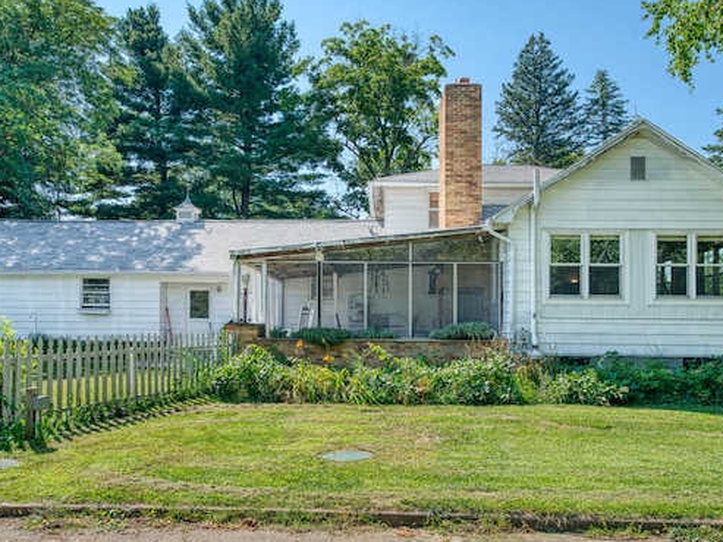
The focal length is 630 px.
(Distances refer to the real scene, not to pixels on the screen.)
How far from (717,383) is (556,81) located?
42.7 metres

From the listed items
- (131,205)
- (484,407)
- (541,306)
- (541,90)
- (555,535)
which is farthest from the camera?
(541,90)

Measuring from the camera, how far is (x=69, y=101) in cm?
2581

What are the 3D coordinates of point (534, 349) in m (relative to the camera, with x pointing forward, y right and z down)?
(12.91, 3.54, 1.61)

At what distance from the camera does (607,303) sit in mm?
13125

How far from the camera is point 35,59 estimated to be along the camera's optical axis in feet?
78.4

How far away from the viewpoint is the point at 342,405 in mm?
10240

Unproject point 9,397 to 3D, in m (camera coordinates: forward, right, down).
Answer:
(7.38, -4.21, 1.52)

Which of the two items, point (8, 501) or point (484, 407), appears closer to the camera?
point (8, 501)

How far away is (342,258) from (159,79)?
1119 inches

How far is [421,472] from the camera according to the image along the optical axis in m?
5.96

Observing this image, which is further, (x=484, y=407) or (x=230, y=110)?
(x=230, y=110)

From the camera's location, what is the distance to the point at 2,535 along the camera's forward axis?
176 inches

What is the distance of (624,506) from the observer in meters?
5.05

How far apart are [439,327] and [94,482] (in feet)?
30.9

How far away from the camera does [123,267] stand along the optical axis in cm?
1988

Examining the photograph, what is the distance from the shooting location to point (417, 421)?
28.8 ft

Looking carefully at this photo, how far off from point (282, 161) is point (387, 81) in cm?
752

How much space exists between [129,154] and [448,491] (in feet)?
118

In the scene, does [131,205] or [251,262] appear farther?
[131,205]

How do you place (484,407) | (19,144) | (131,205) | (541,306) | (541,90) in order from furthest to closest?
(541,90) > (131,205) > (19,144) > (541,306) > (484,407)

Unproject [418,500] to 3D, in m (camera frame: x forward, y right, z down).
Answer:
(5.10, 0.46, 1.86)

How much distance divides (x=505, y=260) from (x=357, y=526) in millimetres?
9808
